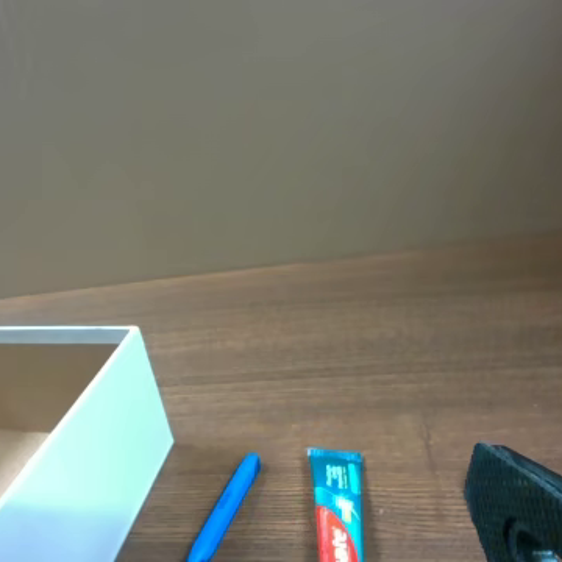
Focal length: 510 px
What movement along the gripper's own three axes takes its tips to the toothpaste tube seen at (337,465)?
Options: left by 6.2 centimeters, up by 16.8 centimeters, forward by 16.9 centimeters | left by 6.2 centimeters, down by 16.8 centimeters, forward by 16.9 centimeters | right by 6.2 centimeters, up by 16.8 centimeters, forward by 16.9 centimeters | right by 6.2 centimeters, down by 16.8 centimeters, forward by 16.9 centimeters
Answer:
right by 6.2 centimeters, down by 16.8 centimeters, forward by 16.9 centimeters
